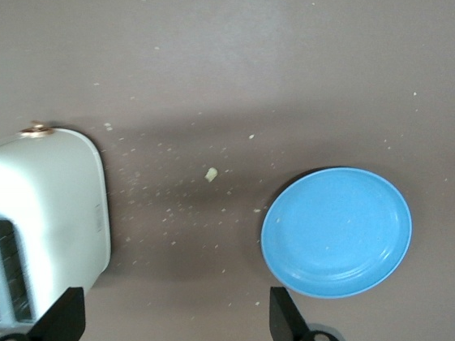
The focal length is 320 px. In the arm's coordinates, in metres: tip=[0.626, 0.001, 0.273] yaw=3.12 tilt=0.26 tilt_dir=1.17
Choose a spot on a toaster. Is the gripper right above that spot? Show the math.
Toaster: at (26, 219)
Spot straight below the gripper: (210, 153)
Error right in the image ≈ -0.168 m
Error up in the image ≈ -0.023 m
Image right, in the arm's axes = (cos(yaw), sin(yaw)) = (cos(3.12), sin(3.12)) = (-1.000, 0.022)
Image up, in the arm's axes = (-sin(yaw), cos(yaw)) = (-0.022, -1.000)
Move = error right × image right + error up × image up = -0.168 × (-1.000, 0.022) + (-0.023) × (-0.022, -1.000) = (0.169, 0.019) m
New position = tip + move = (0.626, 0.001) + (0.169, 0.019) = (0.795, 0.020) m
Length of the move = √(0.169² + 0.019²) = 0.170 m
Lined up (within 0.02 m)? 0.170 ≥ 0.02, so no
